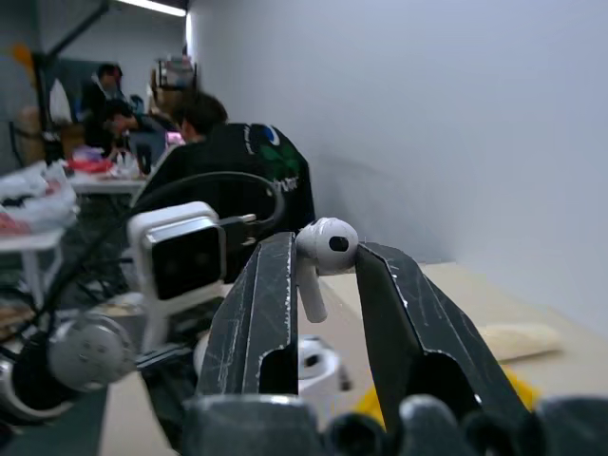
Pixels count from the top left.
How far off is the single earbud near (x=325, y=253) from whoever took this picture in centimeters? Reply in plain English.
It's roughly 9.7 cm from the lens.
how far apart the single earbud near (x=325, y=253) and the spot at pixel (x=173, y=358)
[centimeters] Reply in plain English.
The distance is about 13.3 cm.
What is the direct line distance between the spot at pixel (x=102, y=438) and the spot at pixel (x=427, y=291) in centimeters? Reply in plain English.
About 44.0 cm.
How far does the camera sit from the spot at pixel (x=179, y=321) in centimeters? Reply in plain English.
21.5 cm or so.
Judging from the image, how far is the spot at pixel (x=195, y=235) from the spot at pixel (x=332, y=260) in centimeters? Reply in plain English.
It comes to 12.9 cm.
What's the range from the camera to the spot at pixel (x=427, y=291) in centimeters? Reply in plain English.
The depth is 7.1 cm.
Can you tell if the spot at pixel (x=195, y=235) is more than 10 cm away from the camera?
yes
